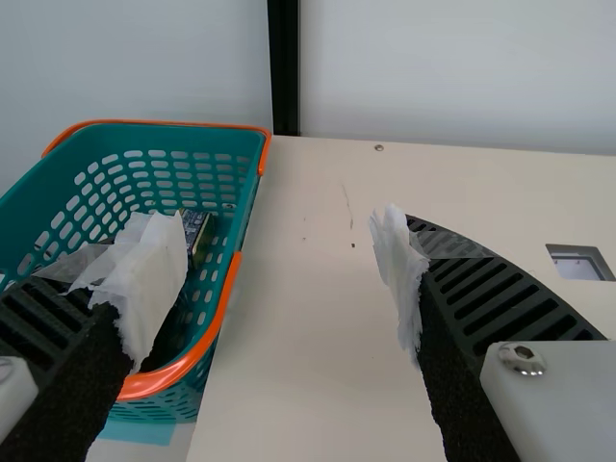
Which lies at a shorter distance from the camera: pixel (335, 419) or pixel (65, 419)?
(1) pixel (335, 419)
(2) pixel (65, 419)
2
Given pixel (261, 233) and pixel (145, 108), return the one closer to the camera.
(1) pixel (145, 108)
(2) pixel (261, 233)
2
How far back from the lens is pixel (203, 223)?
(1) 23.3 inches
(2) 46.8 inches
1
